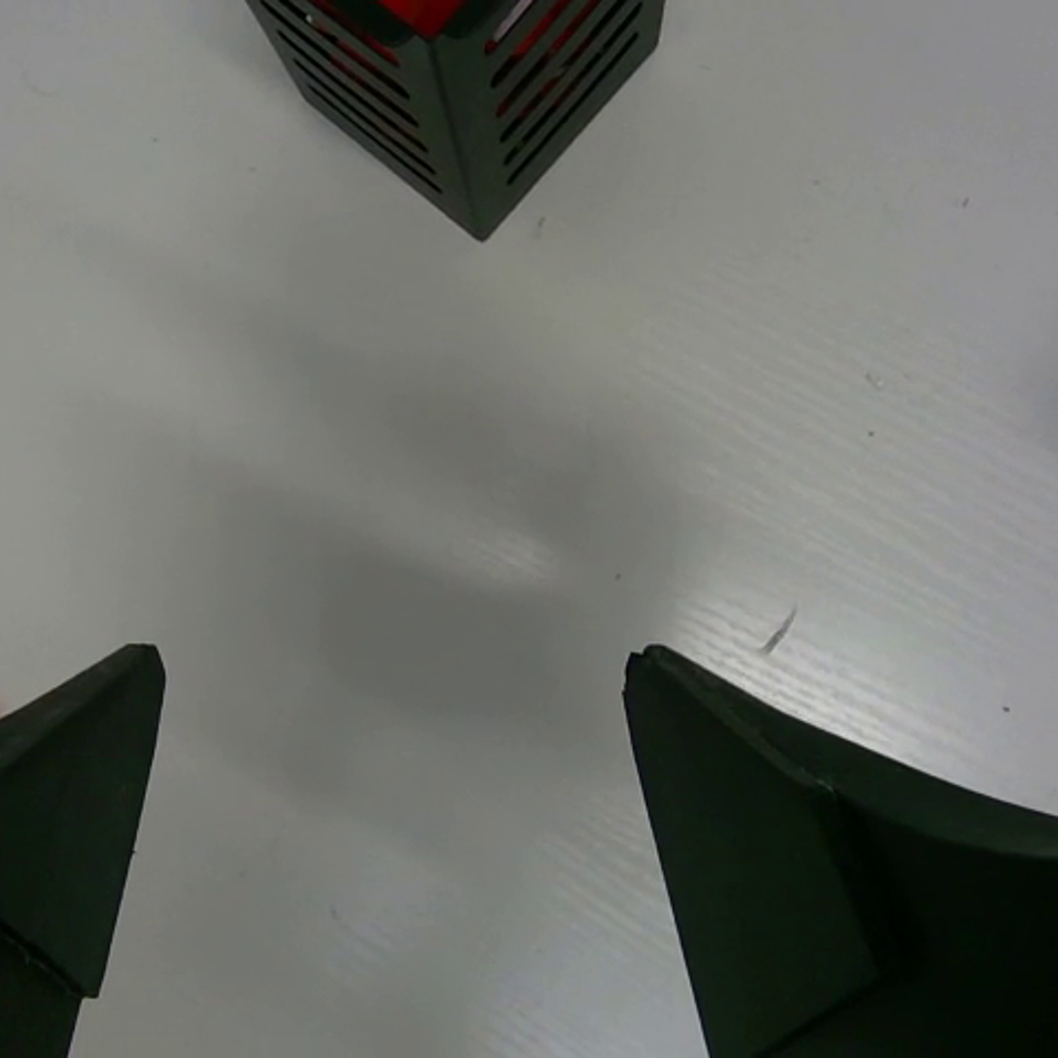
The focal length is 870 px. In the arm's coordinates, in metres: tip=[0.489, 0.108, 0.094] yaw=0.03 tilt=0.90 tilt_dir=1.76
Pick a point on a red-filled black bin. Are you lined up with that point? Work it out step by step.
Red-filled black bin: at (459, 100)
Going straight down, the gripper lands at: (467, 625)
Error right in the picture ≈ 0.009 m
Error up in the picture ≈ 0.111 m
Picture right, in the arm's axes = (cos(yaw), sin(yaw)) = (cos(0.03), sin(0.03)) = (1.000, 0.030)
Picture up, in the arm's axes = (-sin(yaw), cos(yaw)) = (-0.030, 1.000)
Move = error right × picture right + error up × picture up = 0.009 × (1.000, 0.030) + 0.111 × (-0.030, 1.000) = (0.006, 0.111) m
Goal = tip + move = (0.489, 0.108) + (0.006, 0.111) = (0.495, 0.219) m
Length of the move = √(0.006² + 0.111²) = 0.111 m
Lined up (within 0.02 m)? 0.111 ≥ 0.02, so no
